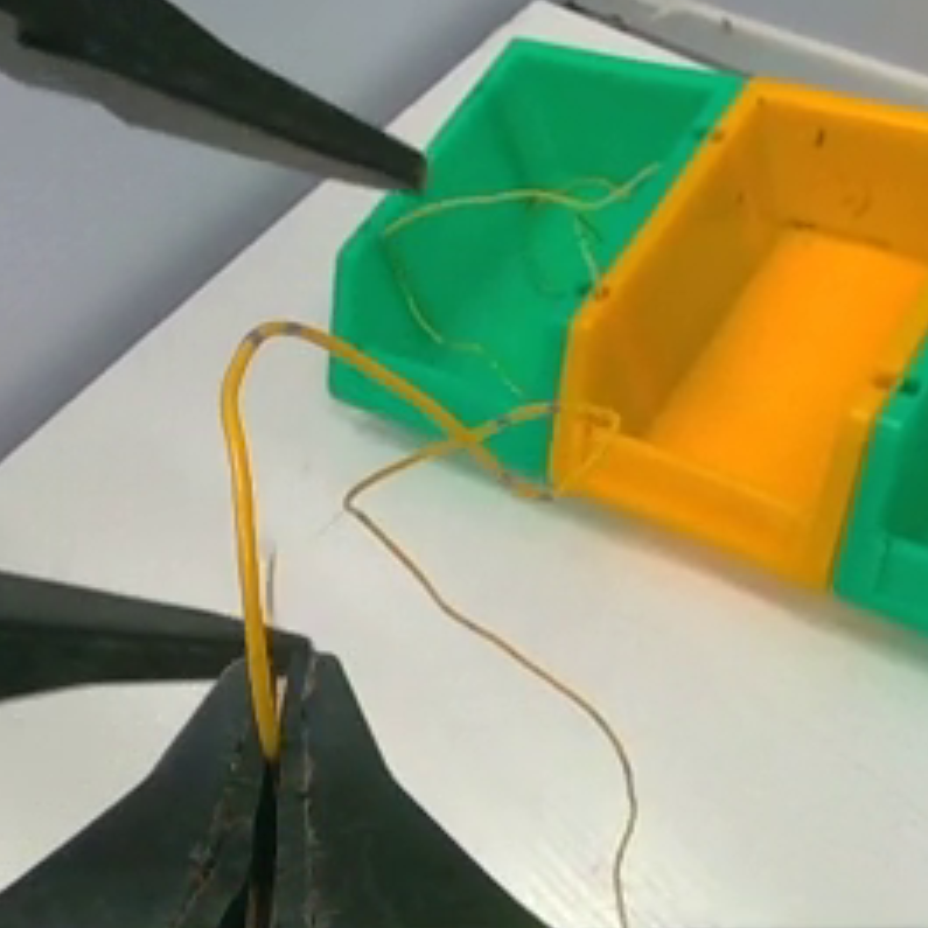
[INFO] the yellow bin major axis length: 0.184 m
